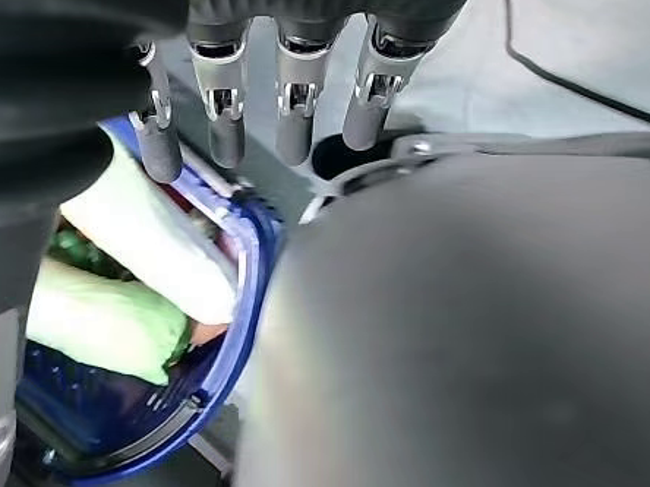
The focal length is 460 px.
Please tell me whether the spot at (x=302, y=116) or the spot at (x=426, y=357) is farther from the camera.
The spot at (x=302, y=116).
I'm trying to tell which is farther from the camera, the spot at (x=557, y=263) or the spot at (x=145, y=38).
The spot at (x=557, y=263).
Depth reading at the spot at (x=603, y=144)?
Approx. 19.5 cm.
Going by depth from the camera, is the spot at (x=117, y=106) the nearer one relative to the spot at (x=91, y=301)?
Yes.
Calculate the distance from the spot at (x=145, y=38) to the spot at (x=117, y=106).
Approx. 0.9 cm.
